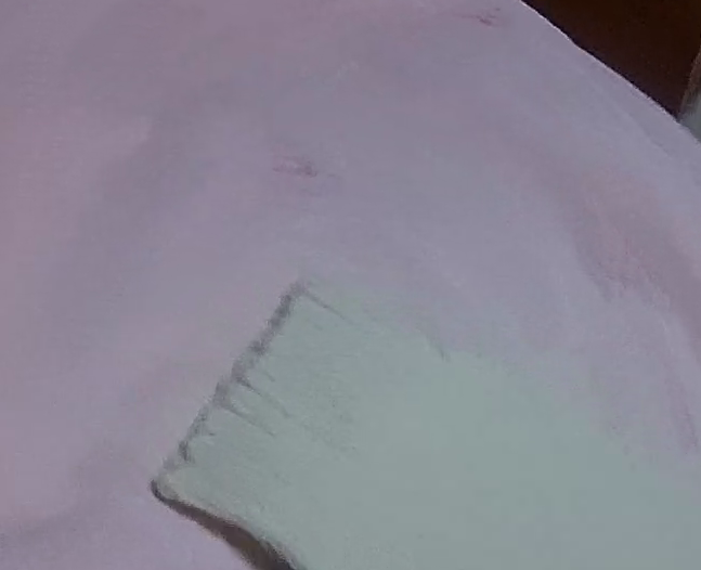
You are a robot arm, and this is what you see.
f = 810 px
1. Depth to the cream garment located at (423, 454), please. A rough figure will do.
7 in
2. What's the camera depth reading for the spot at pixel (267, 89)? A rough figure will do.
10 in
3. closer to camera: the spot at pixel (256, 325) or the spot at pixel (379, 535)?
The spot at pixel (379, 535)
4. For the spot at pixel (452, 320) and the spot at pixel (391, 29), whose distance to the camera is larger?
The spot at pixel (391, 29)
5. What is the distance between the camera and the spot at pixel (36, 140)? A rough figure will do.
8 in
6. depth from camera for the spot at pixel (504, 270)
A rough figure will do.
9 in
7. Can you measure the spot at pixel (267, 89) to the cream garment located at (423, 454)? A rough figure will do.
5 in
